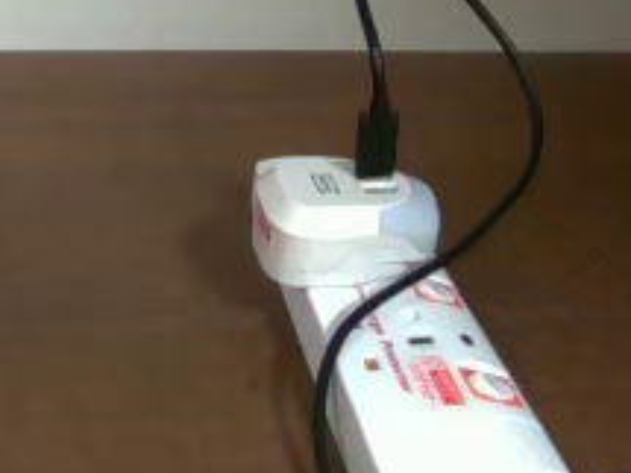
The z-distance from the camera to the spot at [10, 215] is 435 millimetres.
The z-distance from the camera to the spot at [168, 236] is 442 millimetres.
The z-distance from the camera to the spot at [394, 139] is 381 millimetres.
The z-distance from the camera to the spot at [203, 445] is 336 millimetres.
The z-distance from the camera to the spot at [127, 283] is 406 millimetres.
The z-distance from the camera to the spot at [523, 392] is 391 millimetres.
The spot at [1, 339] lies at roughly 362 millimetres from the camera.
Between the spot at [127, 283] and the spot at [203, 445], the distance is 96 millimetres.
